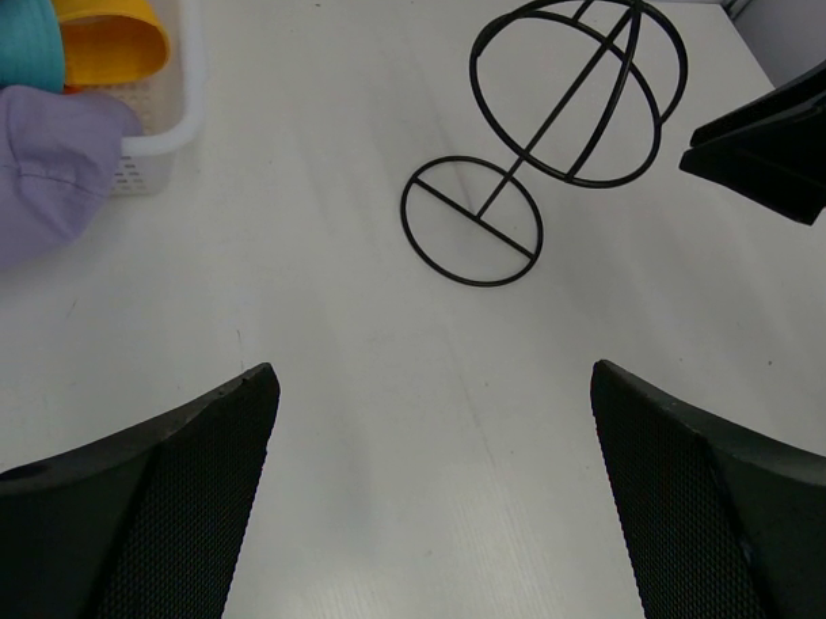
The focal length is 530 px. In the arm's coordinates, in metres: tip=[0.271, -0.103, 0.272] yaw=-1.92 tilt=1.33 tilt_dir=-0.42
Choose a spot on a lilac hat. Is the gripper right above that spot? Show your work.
Lilac hat: pixel (48, 166)
Spot straight below the gripper: (339, 488)
Gap right in the picture ≈ -0.189 m
Gap up in the picture ≈ 0.161 m
Picture right, in the arm's axes = (cos(yaw), sin(yaw)) = (cos(-1.92), sin(-1.92)) = (-0.342, -0.940)
Picture up, in the arm's axes = (-sin(yaw), cos(yaw)) = (0.940, -0.342)
Move = gap right · picture right + gap up · picture up = -0.189 · (-0.342, -0.940) + 0.161 · (0.940, -0.342) = (0.216, 0.123) m
Goal = tip + move = (0.271, -0.103) + (0.216, 0.123) = (0.487, 0.020) m
Distance to move = √(0.216² + 0.123²) = 0.249 m
Lined up (within 0.02 m)? 0.249 ≥ 0.02, so no
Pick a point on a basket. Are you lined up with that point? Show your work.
Basket: pixel (170, 133)
Spot straight below the gripper: (339, 488)
Gap right in the picture ≈ -0.132 m
Gap up in the picture ≈ 0.200 m
Picture right, in the arm's axes = (cos(yaw), sin(yaw)) = (cos(-1.92), sin(-1.92)) = (-0.342, -0.940)
Picture up, in the arm's axes = (-sin(yaw), cos(yaw)) = (0.940, -0.342)
Move = gap right · picture right + gap up · picture up = -0.132 · (-0.342, -0.940) + 0.200 · (0.940, -0.342) = (0.233, 0.056) m
Goal = tip + move = (0.271, -0.103) + (0.233, 0.056) = (0.504, -0.047) m
Distance to move = √(0.233² + 0.056²) = 0.240 m
Lined up (within 0.02 m)? 0.240 ≥ 0.02, so no
